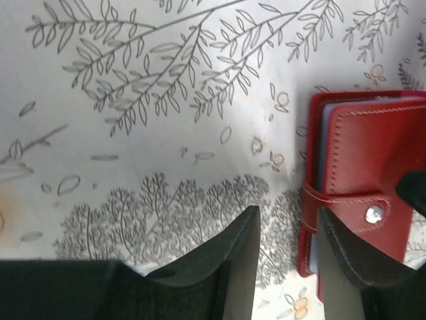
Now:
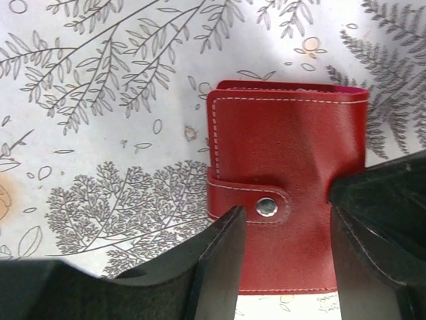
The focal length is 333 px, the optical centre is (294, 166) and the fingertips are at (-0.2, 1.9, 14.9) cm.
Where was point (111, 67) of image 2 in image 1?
[192, 59]
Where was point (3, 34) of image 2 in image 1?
out of view
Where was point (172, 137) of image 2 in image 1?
[238, 148]
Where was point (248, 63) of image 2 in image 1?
[325, 80]
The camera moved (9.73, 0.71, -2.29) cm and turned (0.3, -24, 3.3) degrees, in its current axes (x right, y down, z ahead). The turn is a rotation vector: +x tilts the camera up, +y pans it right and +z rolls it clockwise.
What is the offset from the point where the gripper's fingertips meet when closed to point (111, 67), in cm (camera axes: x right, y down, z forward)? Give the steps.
Match in image 1: (192, 59)
Lens distortion: small
With the camera's turn undone = (192, 59) rotated by (-0.3, 24, -3.3) degrees = (329, 67)
Shift in x = 329 - 111 = 218 px
Pixels from centre = 329 - 294 = 35 px
Depth = (focal length * move right - pixels from centre * move ahead) / shift = (333 * 9.73 - 35 * (-2.29)) / 218 = (3240.09 - (-80.15)) / 218 = 3320.24 / 218 = 15.2 cm
Right of the camera = (x - centre x) * depth / focal length = (111 - 294) * 15.2 / 333 = -8.4 cm
Down from the camera = (y - centre y) * depth / focal length = (67 - 166) * 15.2 / 333 = -4.5 cm
Offset = (right, down, depth) - fingertips = (-8.4, -4.5, 15.2) - (-0.2, 1.9, 14.9) = (-8.2, -6.4, 0.3) cm
Between the fingers? no
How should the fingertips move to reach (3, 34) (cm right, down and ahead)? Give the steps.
Match in image 1: out of view, so can't triangulate
Depth ~ 14.1 cm
Right of the camera ~ -12.5 cm
Down from the camera ~ -5.7 cm
Offset = (right, down, depth) - fingertips = (-12.5, -5.7, 14.1) - (-0.2, 1.9, 14.9) = (-12.3, -7.6, -0.8) cm
Between the fingers? no
